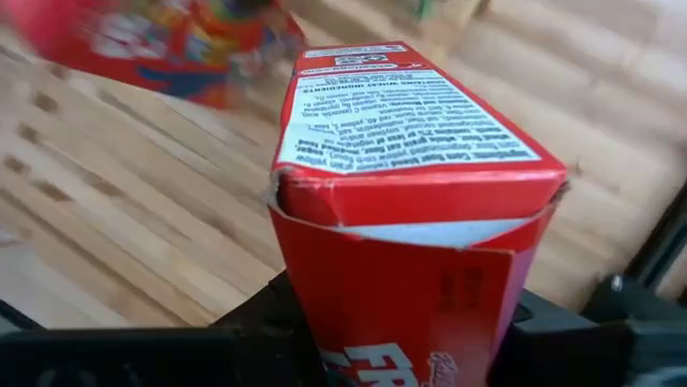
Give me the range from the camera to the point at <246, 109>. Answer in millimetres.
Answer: Roughly 405 mm.
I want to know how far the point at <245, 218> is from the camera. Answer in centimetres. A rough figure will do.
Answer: Roughly 41 cm.
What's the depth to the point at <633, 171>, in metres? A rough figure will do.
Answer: Roughly 0.35 m.
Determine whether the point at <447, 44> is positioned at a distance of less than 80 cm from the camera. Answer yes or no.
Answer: Yes.
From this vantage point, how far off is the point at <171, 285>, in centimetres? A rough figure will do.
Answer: Roughly 43 cm.
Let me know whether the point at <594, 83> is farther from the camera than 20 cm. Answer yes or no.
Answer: Yes.
